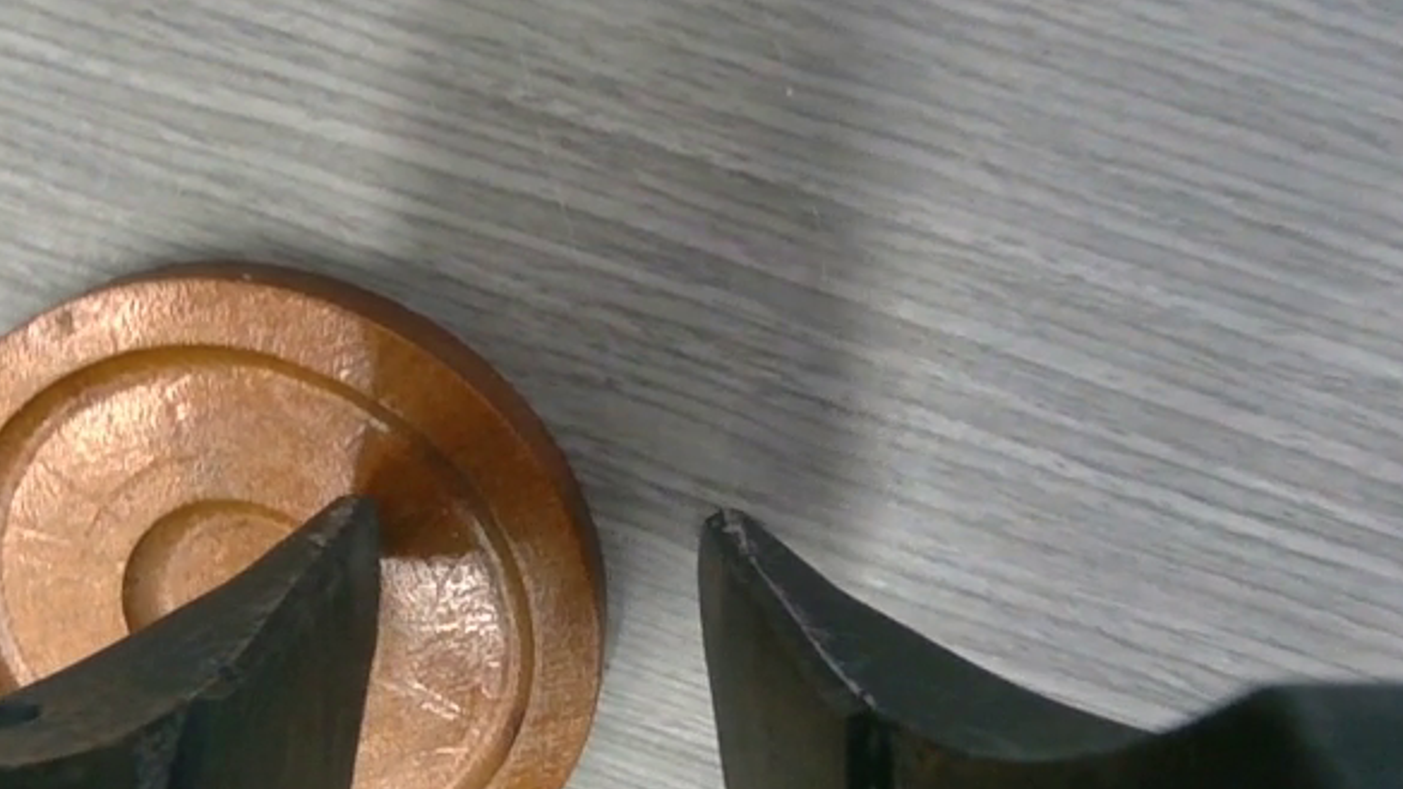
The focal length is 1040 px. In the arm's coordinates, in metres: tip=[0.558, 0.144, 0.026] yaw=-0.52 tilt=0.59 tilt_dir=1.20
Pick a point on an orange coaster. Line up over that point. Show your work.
Orange coaster: pixel (82, 485)
Spot straight below the gripper: (537, 527)
Error right in the picture ≈ -0.067 m
Error up in the picture ≈ 0.004 m
Picture right, in the arm's axes = (cos(yaw), sin(yaw)) = (cos(-0.52), sin(-0.52)) = (0.868, -0.497)
Picture up, in the arm's axes = (-sin(yaw), cos(yaw)) = (0.497, 0.868)
Move = error right · picture right + error up · picture up = -0.067 · (0.868, -0.497) + 0.004 · (0.497, 0.868) = (-0.056, 0.037) m
Goal = tip + move = (0.558, 0.144) + (-0.056, 0.037) = (0.502, 0.181) m
Distance to move = √((-0.056)² + 0.037²) = 0.067 m
Lined up before moving (within 0.02 m)? 0.067 ≥ 0.02, so no
